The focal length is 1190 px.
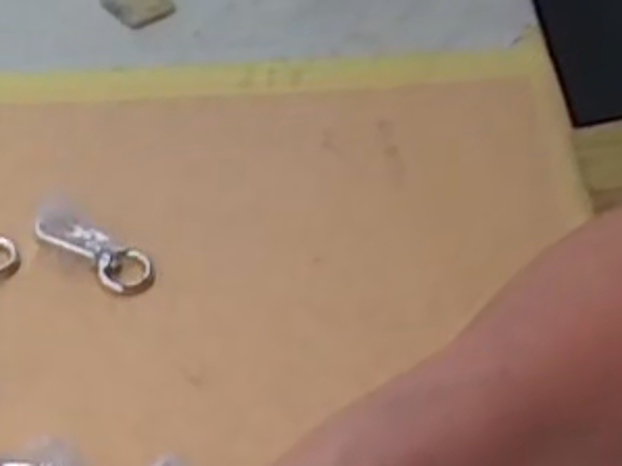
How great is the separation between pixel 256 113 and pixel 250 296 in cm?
12.9

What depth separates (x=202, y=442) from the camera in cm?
44.1

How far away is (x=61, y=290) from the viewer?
1.625 feet

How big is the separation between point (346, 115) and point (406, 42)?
0.071 meters

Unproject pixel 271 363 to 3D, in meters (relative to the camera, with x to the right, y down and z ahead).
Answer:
(-0.016, 0.051, 0.470)

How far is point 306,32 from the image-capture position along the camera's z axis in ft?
2.120

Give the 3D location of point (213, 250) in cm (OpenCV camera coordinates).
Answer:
(-4.3, 0.8, 52.1)

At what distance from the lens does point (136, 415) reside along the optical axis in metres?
0.448

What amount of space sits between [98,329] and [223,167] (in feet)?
0.385

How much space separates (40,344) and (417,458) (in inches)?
7.92

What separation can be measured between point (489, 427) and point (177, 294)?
0.183 meters

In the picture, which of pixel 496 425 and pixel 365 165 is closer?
pixel 496 425

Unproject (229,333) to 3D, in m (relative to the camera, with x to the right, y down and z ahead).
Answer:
(-0.033, 0.041, 0.482)

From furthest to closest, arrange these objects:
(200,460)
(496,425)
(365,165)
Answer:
(365,165)
(200,460)
(496,425)

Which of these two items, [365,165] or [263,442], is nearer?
[263,442]

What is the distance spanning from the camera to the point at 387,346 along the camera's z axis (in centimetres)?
47.2

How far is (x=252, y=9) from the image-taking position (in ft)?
2.187

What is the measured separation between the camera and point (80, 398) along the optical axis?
1.485 ft

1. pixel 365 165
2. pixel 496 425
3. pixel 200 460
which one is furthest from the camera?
pixel 365 165

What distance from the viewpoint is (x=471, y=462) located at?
34.1 centimetres

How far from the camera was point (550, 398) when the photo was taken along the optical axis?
36.5cm

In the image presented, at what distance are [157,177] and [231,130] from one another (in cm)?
5.1

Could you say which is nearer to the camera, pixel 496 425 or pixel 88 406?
pixel 496 425
